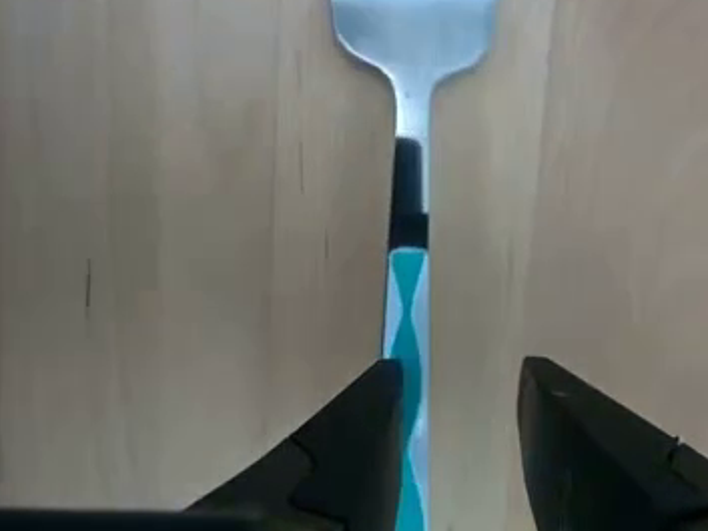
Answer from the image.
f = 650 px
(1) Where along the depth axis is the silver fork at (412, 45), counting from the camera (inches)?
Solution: 4.1 in
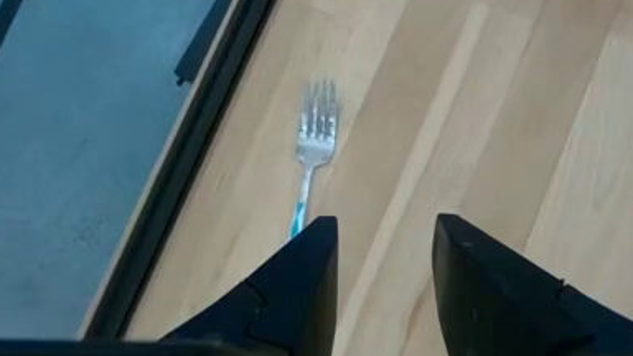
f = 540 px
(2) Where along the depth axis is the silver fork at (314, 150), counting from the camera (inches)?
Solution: 15.3 in
